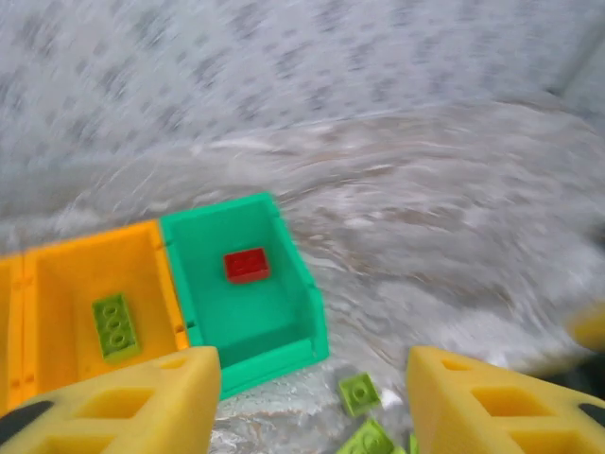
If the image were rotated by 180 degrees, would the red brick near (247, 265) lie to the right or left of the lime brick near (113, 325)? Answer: left
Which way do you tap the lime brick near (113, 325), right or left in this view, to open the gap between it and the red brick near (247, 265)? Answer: left
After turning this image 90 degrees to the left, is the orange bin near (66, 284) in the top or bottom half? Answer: bottom
